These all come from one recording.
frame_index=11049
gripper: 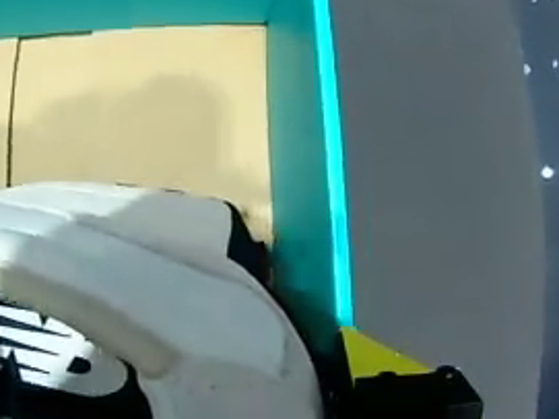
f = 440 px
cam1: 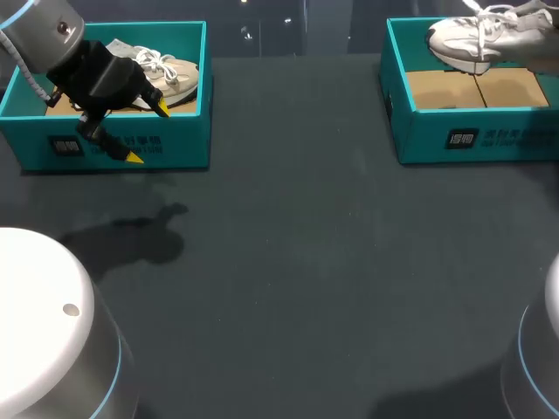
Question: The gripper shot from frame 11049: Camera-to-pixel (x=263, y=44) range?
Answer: 33.8 centimeters

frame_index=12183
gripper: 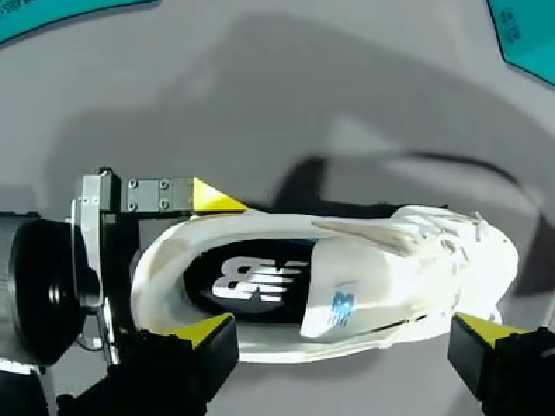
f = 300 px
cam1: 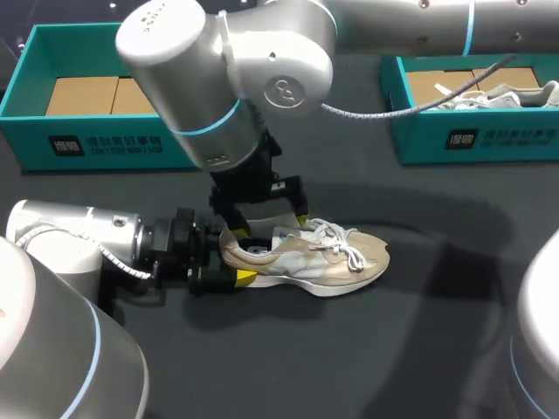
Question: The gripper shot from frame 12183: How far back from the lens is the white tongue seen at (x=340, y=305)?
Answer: 13.9 centimeters

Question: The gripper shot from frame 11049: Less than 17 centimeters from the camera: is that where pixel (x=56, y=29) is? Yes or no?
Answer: no

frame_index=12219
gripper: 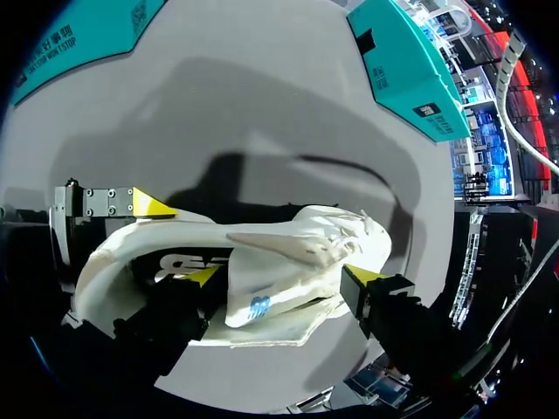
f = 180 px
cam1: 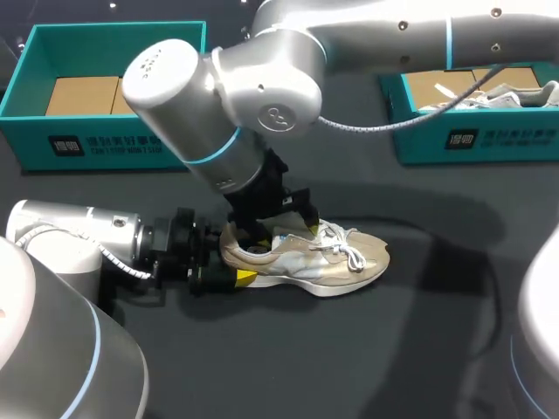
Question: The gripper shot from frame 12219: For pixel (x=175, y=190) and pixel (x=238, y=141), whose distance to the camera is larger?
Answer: pixel (x=238, y=141)

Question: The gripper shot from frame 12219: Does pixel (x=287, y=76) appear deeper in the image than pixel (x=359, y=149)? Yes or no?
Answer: no

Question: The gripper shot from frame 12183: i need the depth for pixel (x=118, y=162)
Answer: 21.7 centimeters

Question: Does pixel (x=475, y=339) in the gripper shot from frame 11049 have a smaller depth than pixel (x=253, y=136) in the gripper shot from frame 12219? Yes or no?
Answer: no

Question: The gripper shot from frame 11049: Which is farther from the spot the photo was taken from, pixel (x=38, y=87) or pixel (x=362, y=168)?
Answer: pixel (x=362, y=168)

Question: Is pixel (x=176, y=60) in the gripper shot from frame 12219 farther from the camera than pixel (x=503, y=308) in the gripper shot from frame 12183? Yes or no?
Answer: no

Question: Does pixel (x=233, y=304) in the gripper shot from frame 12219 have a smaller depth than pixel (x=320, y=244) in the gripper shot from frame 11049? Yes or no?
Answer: yes

